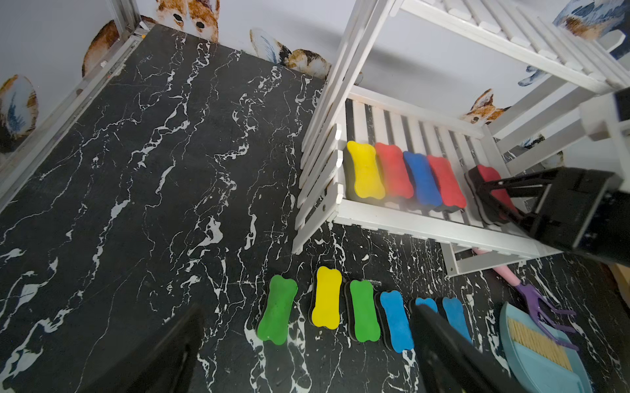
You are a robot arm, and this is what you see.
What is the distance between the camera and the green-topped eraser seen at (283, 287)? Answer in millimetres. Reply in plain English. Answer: That's 292 mm.
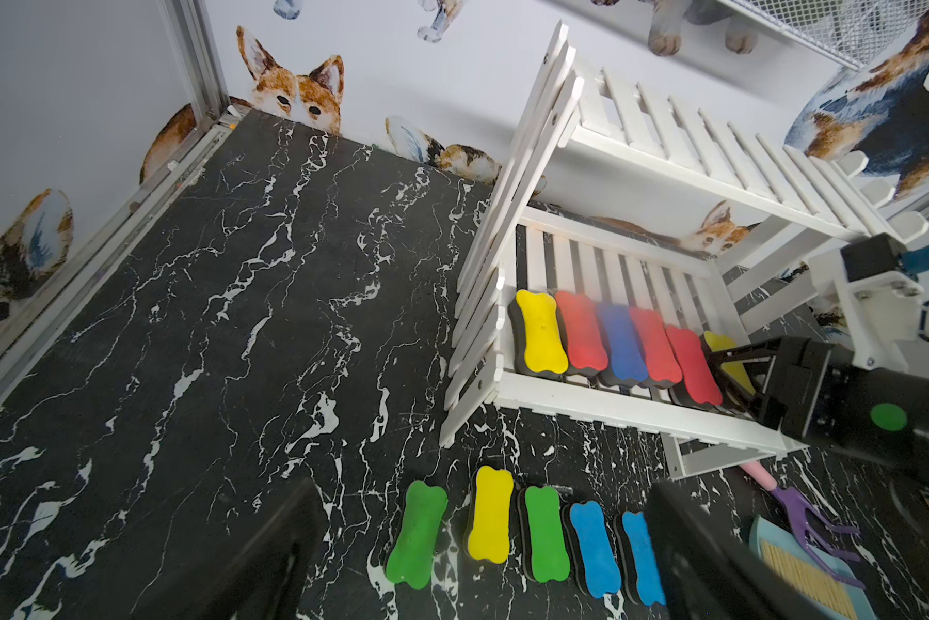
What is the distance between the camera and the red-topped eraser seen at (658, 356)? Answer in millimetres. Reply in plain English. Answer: That's 303 mm.
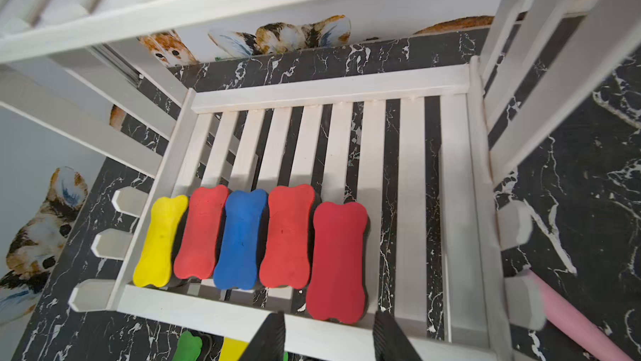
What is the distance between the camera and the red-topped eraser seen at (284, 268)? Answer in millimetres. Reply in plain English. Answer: That's 166 mm.
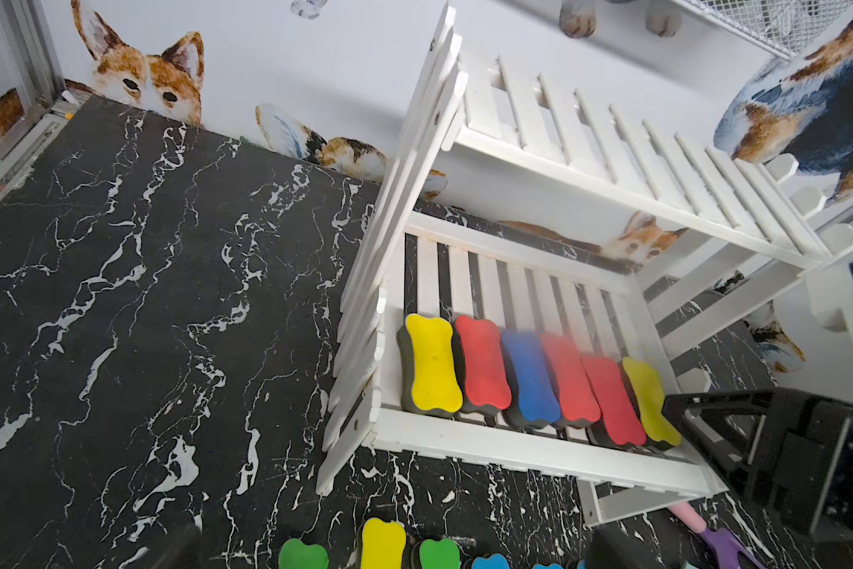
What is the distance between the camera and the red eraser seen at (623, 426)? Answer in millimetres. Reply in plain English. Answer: That's 308 mm.
